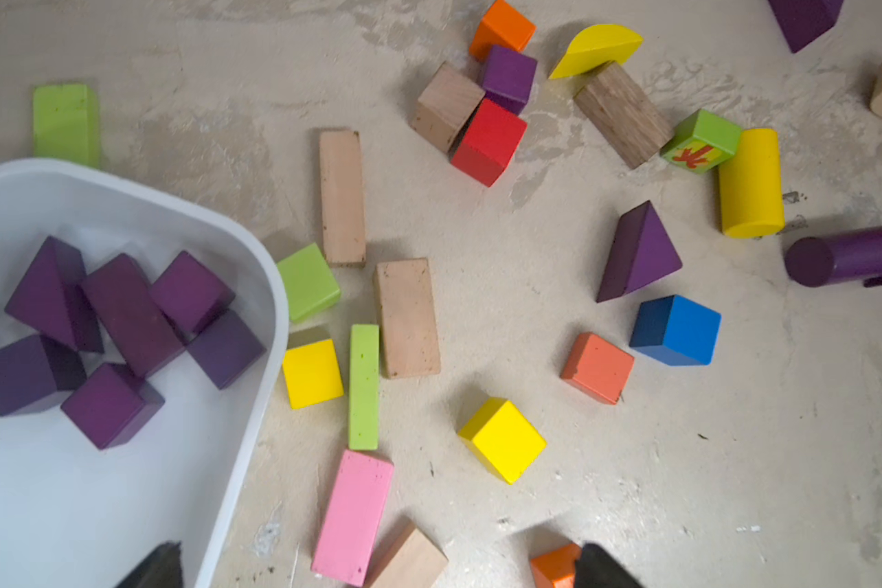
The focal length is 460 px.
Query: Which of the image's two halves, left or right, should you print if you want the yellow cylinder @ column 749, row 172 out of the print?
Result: left
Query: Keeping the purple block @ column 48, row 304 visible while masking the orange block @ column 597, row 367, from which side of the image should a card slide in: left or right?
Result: right
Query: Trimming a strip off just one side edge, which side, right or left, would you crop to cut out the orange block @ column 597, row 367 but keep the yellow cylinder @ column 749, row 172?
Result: left
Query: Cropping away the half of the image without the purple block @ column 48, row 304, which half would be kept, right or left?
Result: left
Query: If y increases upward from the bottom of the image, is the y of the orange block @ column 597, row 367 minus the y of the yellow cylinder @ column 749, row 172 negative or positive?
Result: negative
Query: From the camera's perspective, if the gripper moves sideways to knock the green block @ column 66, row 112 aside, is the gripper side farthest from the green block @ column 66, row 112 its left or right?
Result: right
